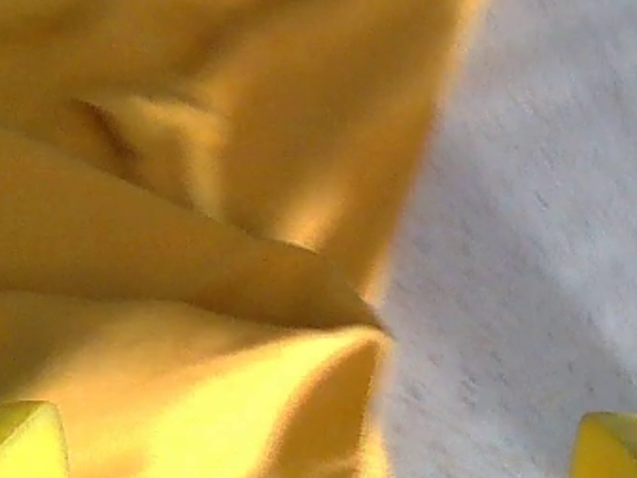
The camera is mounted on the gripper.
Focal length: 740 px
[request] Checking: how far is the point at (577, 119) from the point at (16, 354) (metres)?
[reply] Close to 0.301 m.
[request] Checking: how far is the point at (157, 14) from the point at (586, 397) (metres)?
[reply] Close to 0.259 m.
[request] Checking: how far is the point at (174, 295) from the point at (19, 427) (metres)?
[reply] Close to 0.141 m.
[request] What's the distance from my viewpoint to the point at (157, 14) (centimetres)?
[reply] I'd say 26.1 cm.
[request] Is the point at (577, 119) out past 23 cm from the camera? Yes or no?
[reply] Yes.
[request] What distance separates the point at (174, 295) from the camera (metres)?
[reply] The camera is 0.225 m from the point at (174, 295).
